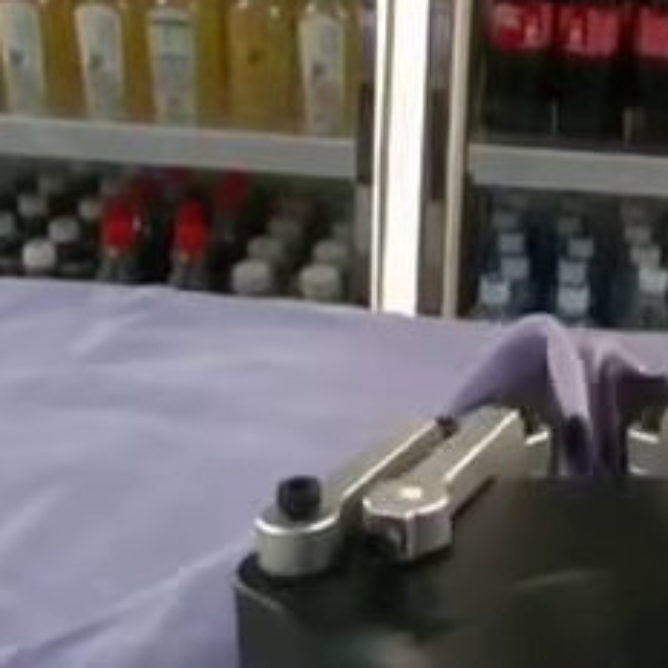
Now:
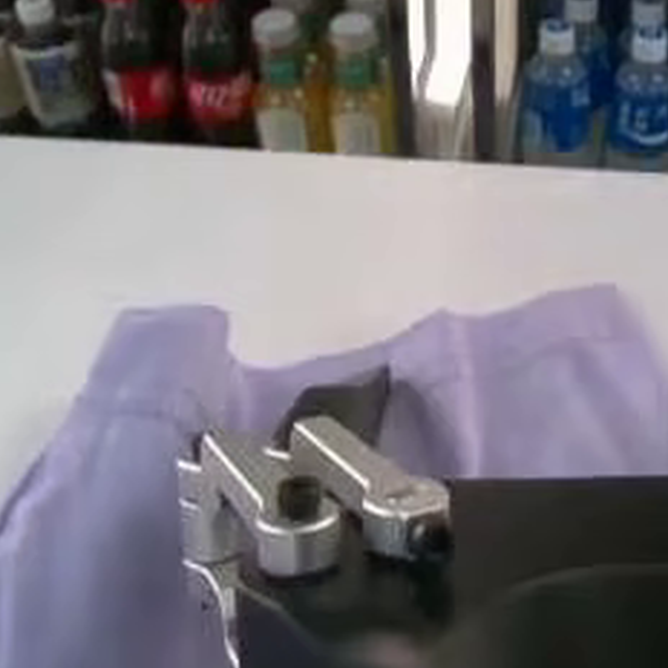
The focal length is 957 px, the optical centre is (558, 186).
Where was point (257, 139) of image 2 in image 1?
hidden
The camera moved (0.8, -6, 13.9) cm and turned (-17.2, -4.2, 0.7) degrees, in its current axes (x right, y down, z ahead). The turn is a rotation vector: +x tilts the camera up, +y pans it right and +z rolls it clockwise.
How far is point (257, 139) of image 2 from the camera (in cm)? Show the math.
In image 1: hidden, so can't triangulate
Estimated depth ≈ 90.3 cm
